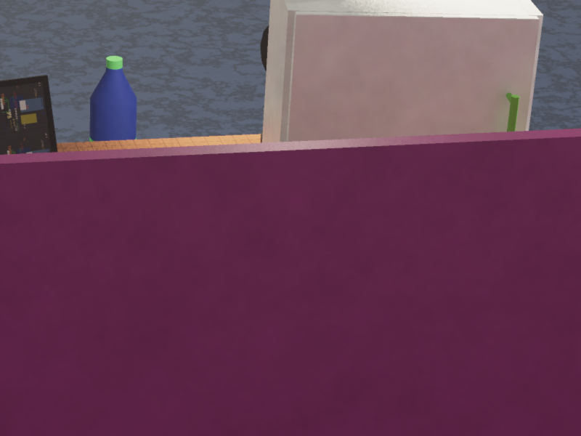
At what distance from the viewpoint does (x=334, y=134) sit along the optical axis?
2228 millimetres

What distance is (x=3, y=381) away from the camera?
1530mm

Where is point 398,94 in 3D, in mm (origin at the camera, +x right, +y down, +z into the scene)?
(141, -161, 2217)

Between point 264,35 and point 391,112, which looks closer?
point 391,112

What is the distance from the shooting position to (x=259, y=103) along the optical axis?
210.17 inches

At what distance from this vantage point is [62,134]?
4994 mm

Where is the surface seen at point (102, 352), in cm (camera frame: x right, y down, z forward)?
(-17.2, 12.3, 154.6)

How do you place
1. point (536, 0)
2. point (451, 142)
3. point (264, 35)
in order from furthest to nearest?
point (536, 0), point (264, 35), point (451, 142)

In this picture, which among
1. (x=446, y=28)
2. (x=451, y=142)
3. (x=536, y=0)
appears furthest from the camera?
(x=536, y=0)

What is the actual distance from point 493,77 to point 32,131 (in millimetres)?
611

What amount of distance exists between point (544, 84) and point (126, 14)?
1.529m

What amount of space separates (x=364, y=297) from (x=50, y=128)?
0.776 meters

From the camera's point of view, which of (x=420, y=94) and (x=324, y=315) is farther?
(x=420, y=94)

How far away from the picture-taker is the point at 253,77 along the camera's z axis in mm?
5559

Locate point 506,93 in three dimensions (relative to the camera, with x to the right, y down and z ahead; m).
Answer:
(0.286, -0.165, 2.236)

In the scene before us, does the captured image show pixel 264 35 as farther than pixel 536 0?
No

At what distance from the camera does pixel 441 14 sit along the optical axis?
218.9 cm

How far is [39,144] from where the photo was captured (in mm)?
2234

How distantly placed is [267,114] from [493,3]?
35.1 centimetres

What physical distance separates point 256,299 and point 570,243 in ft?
1.029

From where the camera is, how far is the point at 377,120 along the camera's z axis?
87.74 inches

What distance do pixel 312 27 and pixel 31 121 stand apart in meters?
0.392

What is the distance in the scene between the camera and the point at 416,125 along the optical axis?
2239 mm
